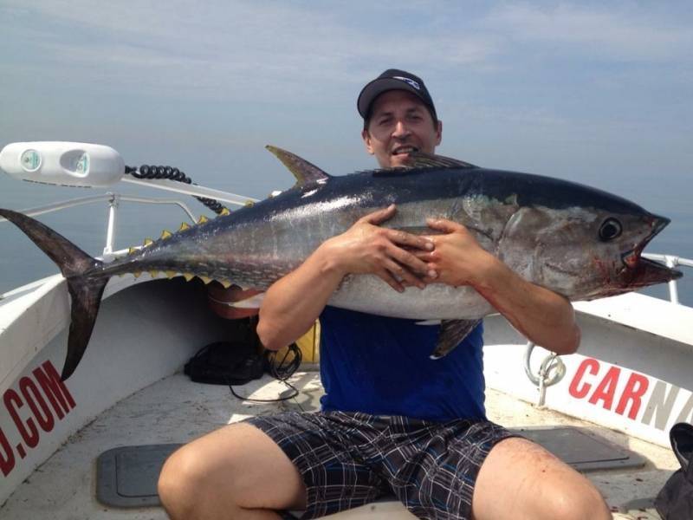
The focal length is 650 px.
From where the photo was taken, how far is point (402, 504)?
2012 millimetres

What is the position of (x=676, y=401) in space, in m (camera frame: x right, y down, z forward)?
(1.78, 0.76, 3.51)

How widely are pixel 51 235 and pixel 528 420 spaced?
108 inches

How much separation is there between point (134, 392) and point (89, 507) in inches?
56.4

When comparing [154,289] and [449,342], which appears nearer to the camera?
[449,342]

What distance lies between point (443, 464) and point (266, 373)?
8.85 feet

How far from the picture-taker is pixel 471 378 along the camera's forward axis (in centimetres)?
223

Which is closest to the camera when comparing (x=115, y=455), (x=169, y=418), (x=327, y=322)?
(x=327, y=322)

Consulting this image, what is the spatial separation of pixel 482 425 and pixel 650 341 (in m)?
2.04

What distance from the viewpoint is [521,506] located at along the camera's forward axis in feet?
5.65

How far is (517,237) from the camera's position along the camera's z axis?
199cm

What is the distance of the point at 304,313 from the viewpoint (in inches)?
80.3

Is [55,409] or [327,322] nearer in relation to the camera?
[327,322]

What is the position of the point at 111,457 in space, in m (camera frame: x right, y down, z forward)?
(-1.07, 0.90, 2.96)

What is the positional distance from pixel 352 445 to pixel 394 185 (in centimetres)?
83

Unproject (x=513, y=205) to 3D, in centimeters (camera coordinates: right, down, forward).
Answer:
(51, -17, 200)

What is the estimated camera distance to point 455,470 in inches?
75.7

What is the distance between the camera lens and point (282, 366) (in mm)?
4531

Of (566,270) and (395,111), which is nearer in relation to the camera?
(566,270)

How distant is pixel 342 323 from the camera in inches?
90.5

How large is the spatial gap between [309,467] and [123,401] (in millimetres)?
2189

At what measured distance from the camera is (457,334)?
203cm

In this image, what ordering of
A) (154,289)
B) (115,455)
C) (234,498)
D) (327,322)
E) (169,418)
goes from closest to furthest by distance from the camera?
(234,498) → (327,322) → (115,455) → (169,418) → (154,289)
